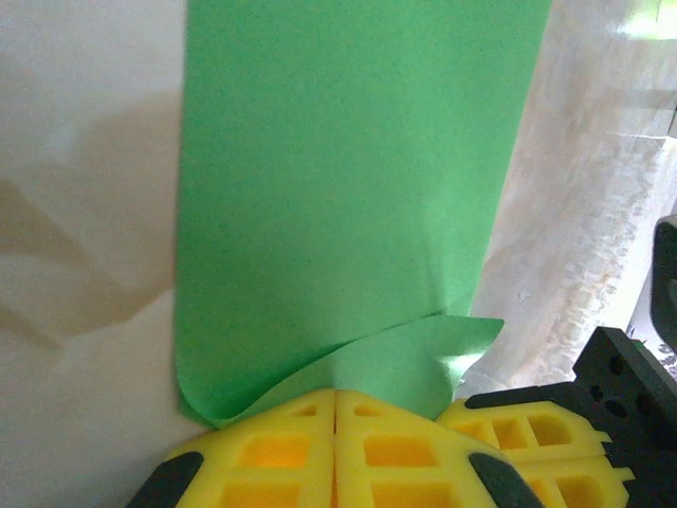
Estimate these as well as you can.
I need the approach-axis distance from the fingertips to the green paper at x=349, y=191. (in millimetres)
About 6 mm.

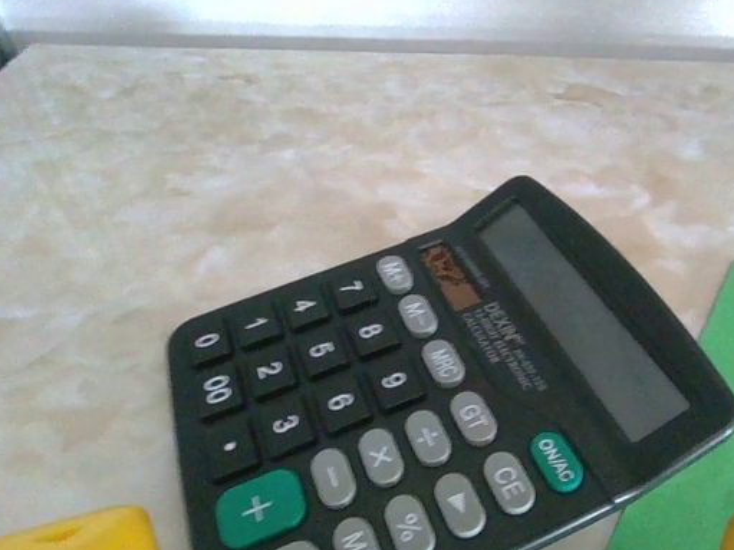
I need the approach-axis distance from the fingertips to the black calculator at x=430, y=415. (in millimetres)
About 63 mm.

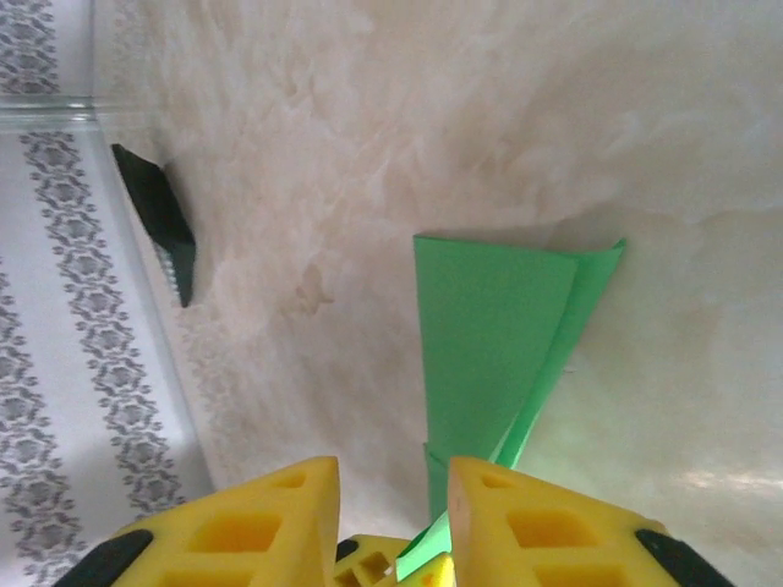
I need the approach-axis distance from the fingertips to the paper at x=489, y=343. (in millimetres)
About 81 mm.

